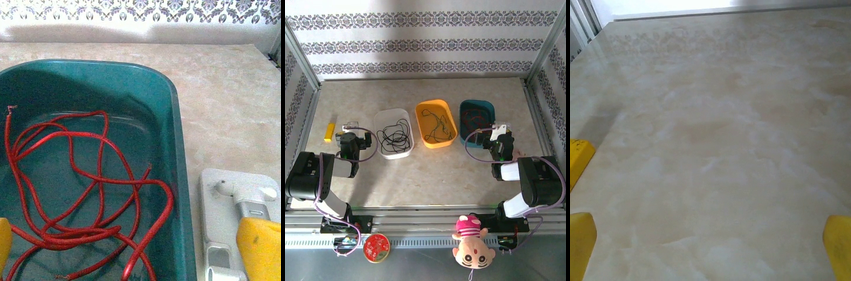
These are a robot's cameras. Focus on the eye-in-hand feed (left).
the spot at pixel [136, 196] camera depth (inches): 7.3
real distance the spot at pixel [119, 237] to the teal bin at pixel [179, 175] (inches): 2.1
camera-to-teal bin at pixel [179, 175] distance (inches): 5.1
